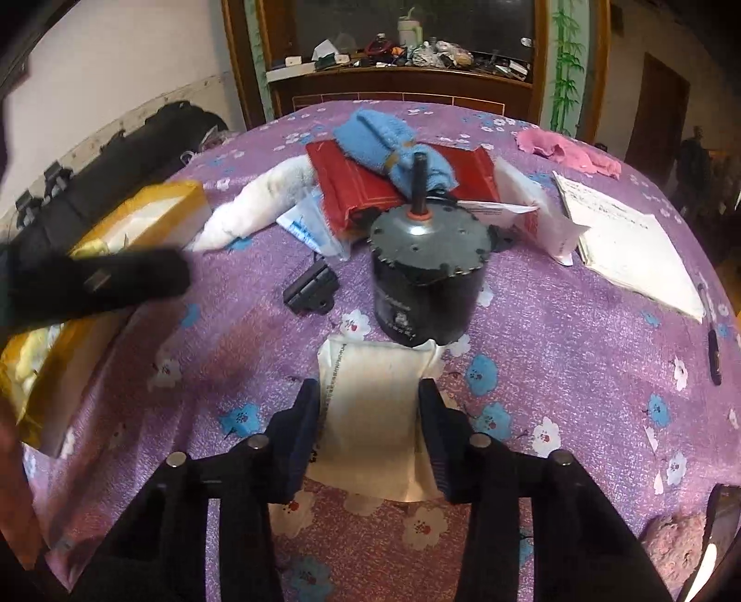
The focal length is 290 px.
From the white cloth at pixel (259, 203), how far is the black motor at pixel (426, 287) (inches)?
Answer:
roughly 6.6 in
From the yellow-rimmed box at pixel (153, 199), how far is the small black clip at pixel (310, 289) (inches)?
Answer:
roughly 11.3 in
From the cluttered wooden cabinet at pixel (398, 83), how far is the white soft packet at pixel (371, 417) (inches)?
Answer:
roughly 48.0 in
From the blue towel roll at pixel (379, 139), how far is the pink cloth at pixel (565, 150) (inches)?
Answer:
roughly 14.6 in
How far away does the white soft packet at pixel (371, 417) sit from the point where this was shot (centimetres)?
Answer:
roughly 11.6 cm
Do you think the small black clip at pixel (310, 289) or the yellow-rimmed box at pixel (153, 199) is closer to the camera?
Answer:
the small black clip
